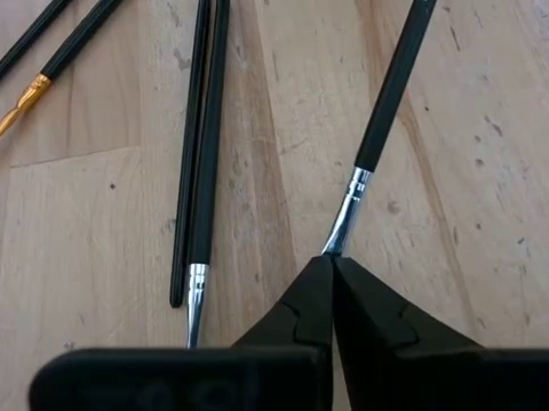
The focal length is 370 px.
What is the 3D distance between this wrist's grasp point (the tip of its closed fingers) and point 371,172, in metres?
0.03

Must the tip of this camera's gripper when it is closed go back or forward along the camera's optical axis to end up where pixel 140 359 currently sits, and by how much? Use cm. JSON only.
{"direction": "back", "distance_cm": 7.3}

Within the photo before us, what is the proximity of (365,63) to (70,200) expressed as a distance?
104 millimetres

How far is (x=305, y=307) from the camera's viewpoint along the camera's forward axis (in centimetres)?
7.2

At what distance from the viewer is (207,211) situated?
0.11 metres

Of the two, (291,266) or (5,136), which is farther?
(5,136)

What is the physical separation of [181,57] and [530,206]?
124 millimetres

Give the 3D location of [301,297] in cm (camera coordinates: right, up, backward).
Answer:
(0.6, -1.9, -7.7)

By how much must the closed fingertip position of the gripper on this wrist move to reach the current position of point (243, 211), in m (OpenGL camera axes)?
(-0.026, 0.017, -0.004)

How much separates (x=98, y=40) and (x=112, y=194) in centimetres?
6.8

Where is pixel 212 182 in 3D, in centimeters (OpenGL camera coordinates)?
(-1.9, 0.7, -11.4)

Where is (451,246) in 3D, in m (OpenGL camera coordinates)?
(0.049, -0.011, -0.100)

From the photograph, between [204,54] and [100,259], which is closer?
[100,259]

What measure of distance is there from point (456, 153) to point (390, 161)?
0.064 ft

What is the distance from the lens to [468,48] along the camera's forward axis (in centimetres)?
11.7

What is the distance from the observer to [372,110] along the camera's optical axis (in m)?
0.12

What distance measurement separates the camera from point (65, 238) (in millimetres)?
114

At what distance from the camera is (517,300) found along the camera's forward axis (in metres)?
0.09

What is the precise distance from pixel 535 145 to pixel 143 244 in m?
0.12

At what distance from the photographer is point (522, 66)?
0.372 feet

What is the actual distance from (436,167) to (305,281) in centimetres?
5.4

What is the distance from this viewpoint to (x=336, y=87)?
12.0 centimetres

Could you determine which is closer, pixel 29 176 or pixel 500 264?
pixel 500 264

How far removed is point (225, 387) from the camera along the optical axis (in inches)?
1.42

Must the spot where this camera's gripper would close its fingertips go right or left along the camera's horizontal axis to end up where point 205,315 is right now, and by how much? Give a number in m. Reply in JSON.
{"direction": "left", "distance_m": 0.036}
